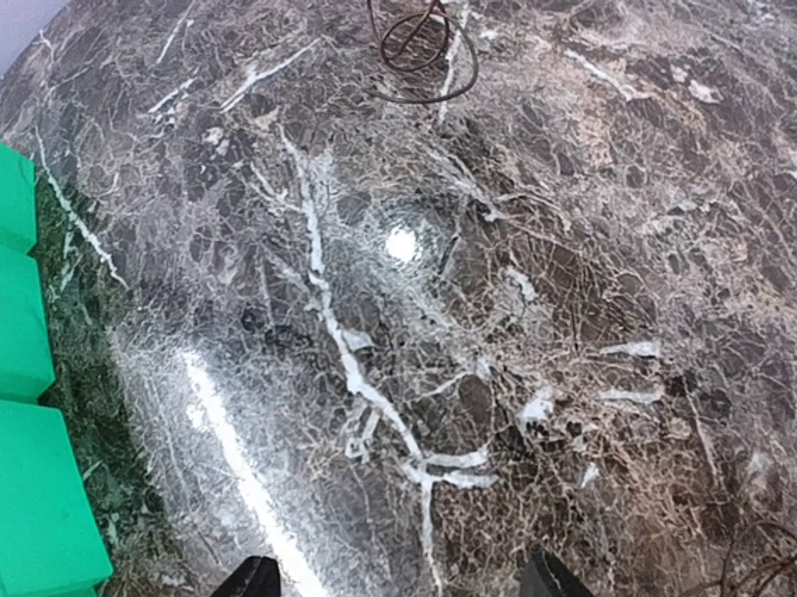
To centre the bin at (x=9, y=363), which direction would be counterproductive to pan, right or left? Right.
If a spotlight crossed the photo starting at the right edge, would it light the bin at (x=9, y=363) after or before lighting the centre? After.
